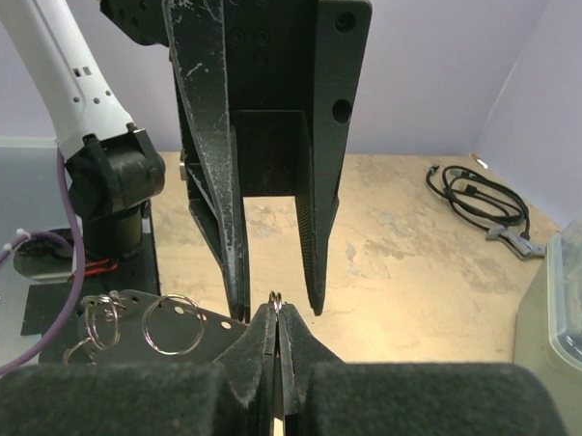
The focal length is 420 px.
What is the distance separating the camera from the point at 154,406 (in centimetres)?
3.2

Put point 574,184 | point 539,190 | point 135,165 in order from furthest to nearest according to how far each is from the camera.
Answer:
point 539,190
point 574,184
point 135,165

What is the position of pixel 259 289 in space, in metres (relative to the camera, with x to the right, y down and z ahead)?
(-0.038, 0.085, 0.495)

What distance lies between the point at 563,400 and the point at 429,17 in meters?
0.65

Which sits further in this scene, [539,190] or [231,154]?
[539,190]

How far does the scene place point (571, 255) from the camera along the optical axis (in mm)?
429

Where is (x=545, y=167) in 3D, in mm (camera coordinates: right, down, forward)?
(497, -99, 823)

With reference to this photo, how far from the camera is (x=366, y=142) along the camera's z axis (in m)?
0.88

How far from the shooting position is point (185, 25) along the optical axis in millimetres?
150

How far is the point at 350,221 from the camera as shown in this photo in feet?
2.13

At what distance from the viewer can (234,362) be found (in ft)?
0.28

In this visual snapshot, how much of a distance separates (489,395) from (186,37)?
0.499ft

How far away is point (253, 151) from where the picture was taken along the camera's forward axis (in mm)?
203

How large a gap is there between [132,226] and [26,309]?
0.429 feet

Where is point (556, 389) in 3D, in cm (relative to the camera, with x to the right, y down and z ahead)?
(23.4, 15.1, 36.7)

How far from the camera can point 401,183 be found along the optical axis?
0.78 m

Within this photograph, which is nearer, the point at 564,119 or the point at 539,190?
the point at 564,119

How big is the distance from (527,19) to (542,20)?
2.7 cm

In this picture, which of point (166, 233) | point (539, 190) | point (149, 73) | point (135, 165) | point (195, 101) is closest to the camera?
point (195, 101)

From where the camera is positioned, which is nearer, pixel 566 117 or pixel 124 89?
pixel 124 89

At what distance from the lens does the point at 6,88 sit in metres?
0.61

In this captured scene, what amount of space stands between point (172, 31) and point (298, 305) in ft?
1.25

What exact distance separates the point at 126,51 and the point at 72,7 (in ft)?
0.29
